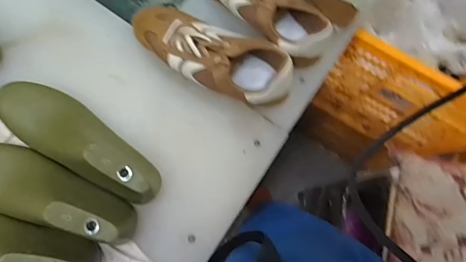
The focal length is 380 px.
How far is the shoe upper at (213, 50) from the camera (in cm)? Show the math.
Opposite edges: (132, 28), (291, 85)
Actual size ~ 23.6 cm
Apparent size = sqrt((291 - 132)**2 + (85 - 28)**2) = 169 px
Depth = focal length * actual size / apparent size = 380 * 23.6 / 169 = 53.1 cm
